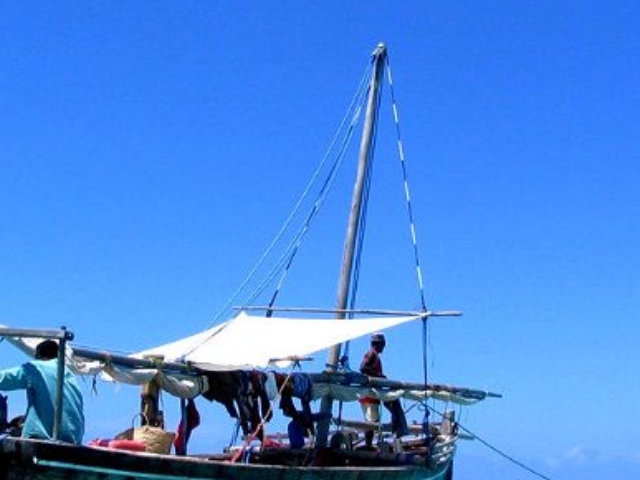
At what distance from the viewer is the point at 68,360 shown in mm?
15067

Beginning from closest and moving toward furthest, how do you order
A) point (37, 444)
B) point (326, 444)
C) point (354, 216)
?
point (37, 444) → point (326, 444) → point (354, 216)

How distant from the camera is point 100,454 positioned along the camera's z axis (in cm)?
1369

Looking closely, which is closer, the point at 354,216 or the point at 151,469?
the point at 151,469

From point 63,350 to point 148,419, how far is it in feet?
9.38

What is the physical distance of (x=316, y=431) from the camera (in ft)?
62.0

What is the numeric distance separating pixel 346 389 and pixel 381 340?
63.8 inches

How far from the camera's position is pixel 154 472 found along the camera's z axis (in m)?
14.2

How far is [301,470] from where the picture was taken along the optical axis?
1622 centimetres

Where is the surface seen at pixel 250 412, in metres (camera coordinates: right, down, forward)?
(-1.17, 2.92, 17.48)

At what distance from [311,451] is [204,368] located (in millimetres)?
2763

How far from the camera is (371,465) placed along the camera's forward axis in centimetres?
1933

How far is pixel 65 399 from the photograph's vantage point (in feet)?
47.1

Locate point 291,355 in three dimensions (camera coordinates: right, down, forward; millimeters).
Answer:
(-470, 1922, 17348)

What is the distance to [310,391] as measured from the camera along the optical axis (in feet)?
58.1

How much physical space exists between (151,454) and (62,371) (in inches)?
70.1

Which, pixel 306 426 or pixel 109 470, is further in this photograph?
pixel 306 426

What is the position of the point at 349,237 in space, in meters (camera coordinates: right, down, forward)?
(0.62, -0.05, 22.02)

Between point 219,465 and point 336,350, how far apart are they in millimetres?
5571

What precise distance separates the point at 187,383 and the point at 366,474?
140 inches

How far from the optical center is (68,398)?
47.6 ft

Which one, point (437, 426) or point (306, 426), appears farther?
point (437, 426)

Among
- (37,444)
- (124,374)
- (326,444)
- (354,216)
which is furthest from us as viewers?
(354,216)
